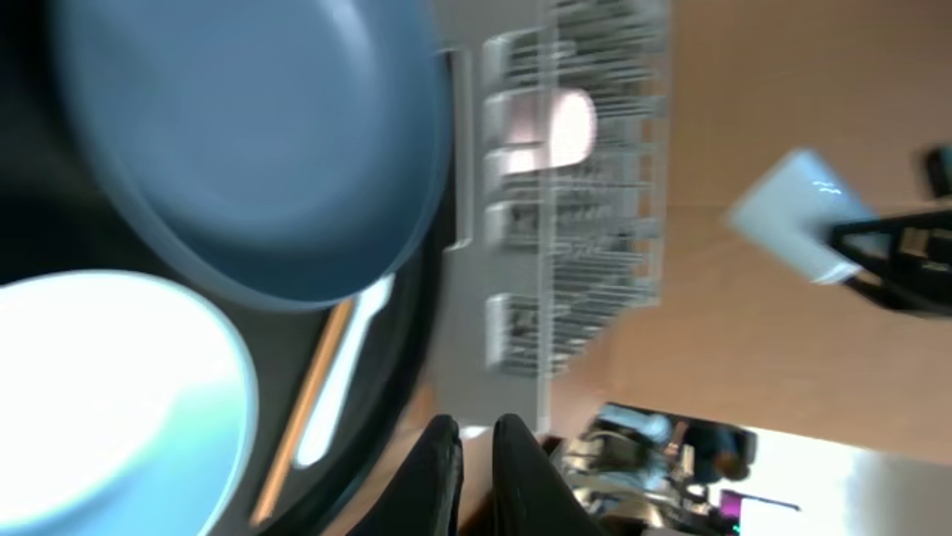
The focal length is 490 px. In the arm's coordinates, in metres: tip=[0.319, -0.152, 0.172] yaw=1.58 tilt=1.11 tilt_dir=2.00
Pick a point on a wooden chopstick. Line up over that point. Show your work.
Wooden chopstick: pixel (325, 350)
Spot straight below the gripper: (62, 337)
Error right in the image ~ 0.129 m
Error up in the image ~ -0.033 m
Image right, in the arm's axes = (cos(yaw), sin(yaw)) = (cos(1.58), sin(1.58)) = (-0.009, 1.000)
Image up, in the arm's axes = (-sin(yaw), cos(yaw)) = (-1.000, -0.009)
Move = error right * image right + error up * image up = 0.129 * (-0.009, 1.000) + (-0.033) * (-1.000, -0.009) = (0.032, 0.129) m
Target = tip + move = (0.319, -0.152) + (0.032, 0.129) = (0.351, -0.023) m
Distance to move = sqrt(0.032**2 + 0.129**2) = 0.133 m
Lined up before moving (within 0.02 m)? 0.133 >= 0.02, so no
